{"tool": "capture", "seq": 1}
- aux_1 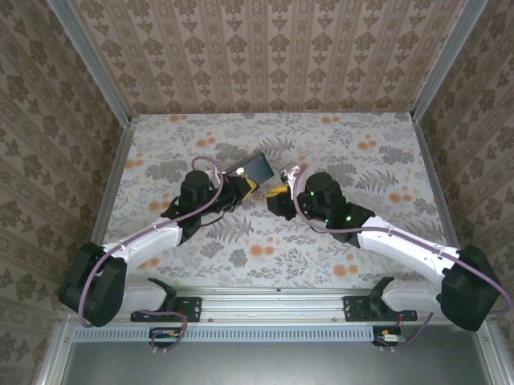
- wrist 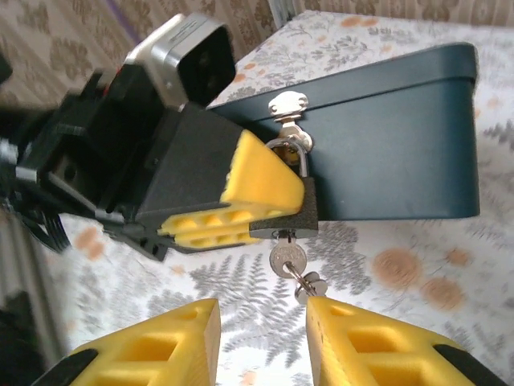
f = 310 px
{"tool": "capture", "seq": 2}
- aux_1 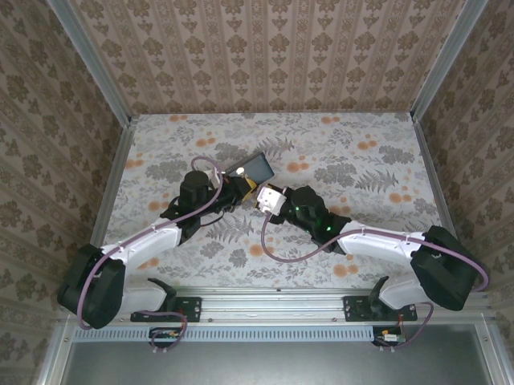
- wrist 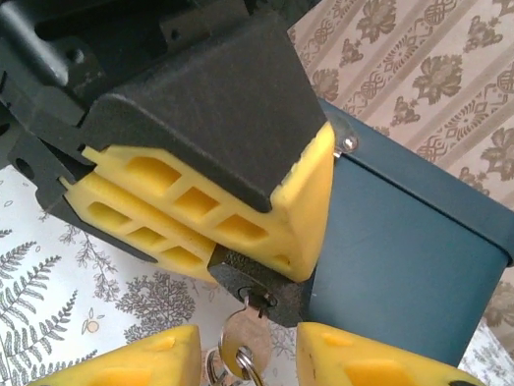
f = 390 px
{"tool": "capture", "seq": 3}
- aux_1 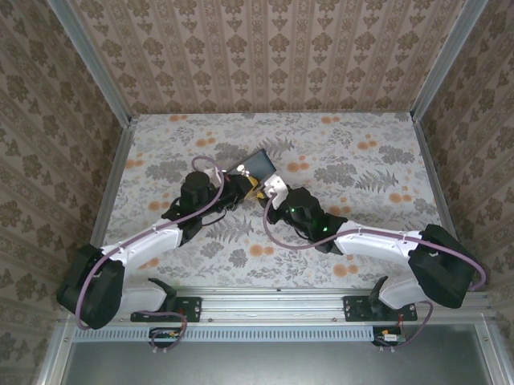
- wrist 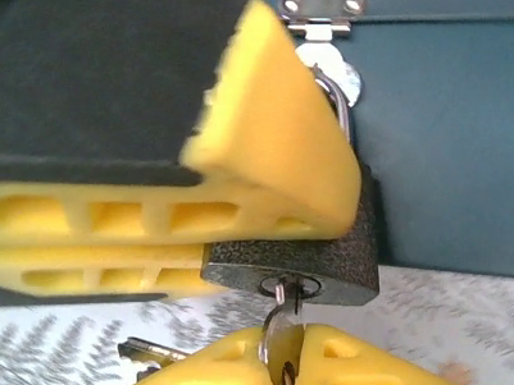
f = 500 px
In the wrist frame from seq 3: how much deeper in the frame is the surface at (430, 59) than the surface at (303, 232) The depth of the surface at (430, 59) exceeds that of the surface at (303, 232) by 32 millimeters.
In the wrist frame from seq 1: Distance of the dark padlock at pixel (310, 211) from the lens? The range from the camera to the dark padlock at pixel (310, 211) is 143 millimeters.
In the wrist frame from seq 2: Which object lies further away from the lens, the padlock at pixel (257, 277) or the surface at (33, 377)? Of the two, the padlock at pixel (257, 277) and the surface at (33, 377), the farther is the surface at (33, 377).
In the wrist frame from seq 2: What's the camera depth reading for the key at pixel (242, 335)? The key at pixel (242, 335) sits 94 millimeters from the camera.
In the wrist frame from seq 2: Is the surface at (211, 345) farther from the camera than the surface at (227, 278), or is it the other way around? Seen from the camera, of the surface at (211, 345) and the surface at (227, 278) the further one is the surface at (211, 345).
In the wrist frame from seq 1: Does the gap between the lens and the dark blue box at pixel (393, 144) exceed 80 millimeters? Yes
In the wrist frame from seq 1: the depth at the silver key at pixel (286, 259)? Along the camera's viewing axis, the silver key at pixel (286, 259) is 138 millimeters out.
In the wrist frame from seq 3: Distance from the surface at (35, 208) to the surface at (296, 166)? distance from the surface at (296, 166) to the surface at (35, 208) is roughly 38 millimeters
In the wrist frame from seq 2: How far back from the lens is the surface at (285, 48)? The camera is separated from the surface at (285, 48) by 98 millimeters.
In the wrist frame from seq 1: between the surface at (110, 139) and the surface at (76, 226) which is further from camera Of the surface at (110, 139) and the surface at (76, 226), the one with the larger depth is the surface at (76, 226).
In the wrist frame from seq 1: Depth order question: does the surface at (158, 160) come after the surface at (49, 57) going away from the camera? No
